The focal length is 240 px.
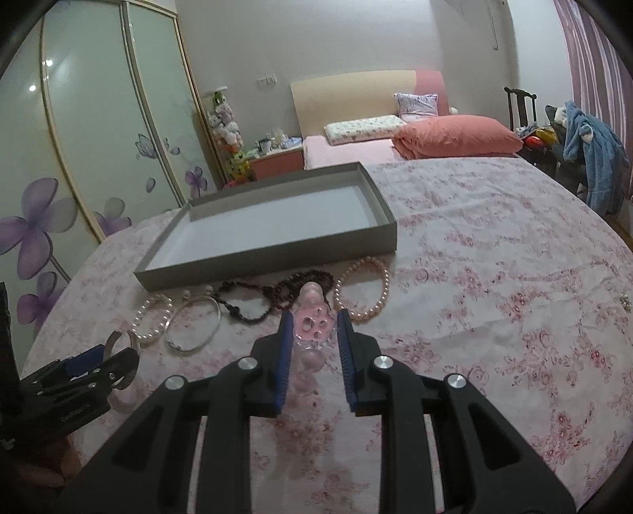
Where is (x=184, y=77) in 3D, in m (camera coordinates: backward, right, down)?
(-1.510, -1.188, -1.648)

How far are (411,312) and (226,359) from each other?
0.506 ft

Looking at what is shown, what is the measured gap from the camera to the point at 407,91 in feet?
5.682

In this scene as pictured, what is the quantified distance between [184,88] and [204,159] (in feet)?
2.406

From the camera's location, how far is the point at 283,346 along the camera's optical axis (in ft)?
0.305

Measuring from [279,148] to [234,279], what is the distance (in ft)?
6.424

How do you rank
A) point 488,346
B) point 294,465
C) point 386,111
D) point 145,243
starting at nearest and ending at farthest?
point 294,465 → point 488,346 → point 145,243 → point 386,111

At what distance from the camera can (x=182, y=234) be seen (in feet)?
1.261

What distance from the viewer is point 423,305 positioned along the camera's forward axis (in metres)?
0.183

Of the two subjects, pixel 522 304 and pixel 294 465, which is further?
pixel 522 304

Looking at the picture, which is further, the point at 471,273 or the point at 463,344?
the point at 471,273

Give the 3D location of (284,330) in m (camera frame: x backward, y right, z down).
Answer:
(-0.103, -0.014, 0.032)

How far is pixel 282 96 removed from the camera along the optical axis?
6.056ft

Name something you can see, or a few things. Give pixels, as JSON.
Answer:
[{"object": "draped blue garment", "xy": [593, 150]}, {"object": "pink bead bracelet", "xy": [312, 322]}, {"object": "dark wooden chair", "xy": [520, 106]}]

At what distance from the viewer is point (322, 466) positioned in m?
0.105

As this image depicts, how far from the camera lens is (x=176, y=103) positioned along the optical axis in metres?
1.431

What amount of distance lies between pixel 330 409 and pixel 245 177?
7.253 feet

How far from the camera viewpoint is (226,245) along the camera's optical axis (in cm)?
31.8
